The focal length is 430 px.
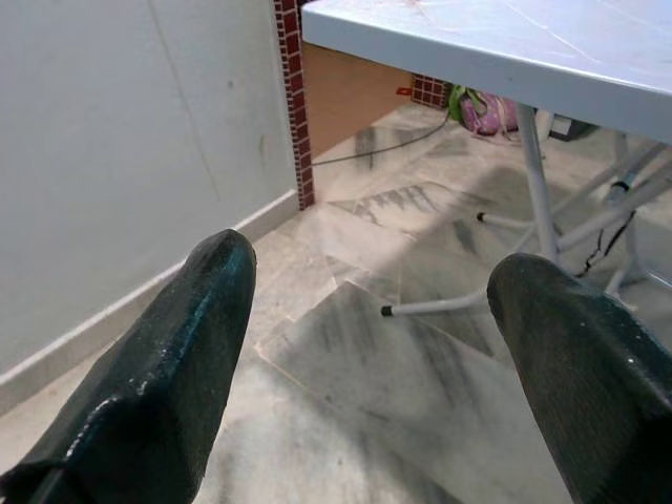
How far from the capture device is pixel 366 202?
141.6 cm

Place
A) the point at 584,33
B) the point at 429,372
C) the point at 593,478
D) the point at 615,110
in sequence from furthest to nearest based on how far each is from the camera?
the point at 429,372, the point at 584,33, the point at 615,110, the point at 593,478

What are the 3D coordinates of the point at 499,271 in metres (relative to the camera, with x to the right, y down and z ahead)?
(0.039, 0.005, 0.102)

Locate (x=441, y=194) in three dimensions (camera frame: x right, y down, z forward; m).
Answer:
(0.354, -0.183, 1.430)

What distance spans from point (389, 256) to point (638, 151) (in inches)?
24.84

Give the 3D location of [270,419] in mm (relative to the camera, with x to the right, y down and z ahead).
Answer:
(-139, 359, 897)

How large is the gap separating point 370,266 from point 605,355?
1.139 metres

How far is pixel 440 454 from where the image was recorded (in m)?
0.841

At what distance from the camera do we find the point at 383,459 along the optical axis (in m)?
0.837

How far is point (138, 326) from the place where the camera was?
67mm

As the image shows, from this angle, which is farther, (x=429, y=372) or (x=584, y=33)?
(x=429, y=372)

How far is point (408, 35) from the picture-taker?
18.10 inches

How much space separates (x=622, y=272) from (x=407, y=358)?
0.528 m

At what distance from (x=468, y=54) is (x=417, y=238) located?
0.872 metres

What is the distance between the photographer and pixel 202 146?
1.023m

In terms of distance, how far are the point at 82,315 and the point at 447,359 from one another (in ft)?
2.795

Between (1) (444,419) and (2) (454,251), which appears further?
(2) (454,251)

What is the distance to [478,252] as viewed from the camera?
48.27 inches

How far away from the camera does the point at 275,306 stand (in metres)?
1.110

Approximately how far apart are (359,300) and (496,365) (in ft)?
1.185

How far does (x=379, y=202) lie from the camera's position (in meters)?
1.414

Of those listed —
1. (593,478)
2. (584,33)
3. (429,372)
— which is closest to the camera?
(593,478)

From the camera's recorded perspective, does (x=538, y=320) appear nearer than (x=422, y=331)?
Yes
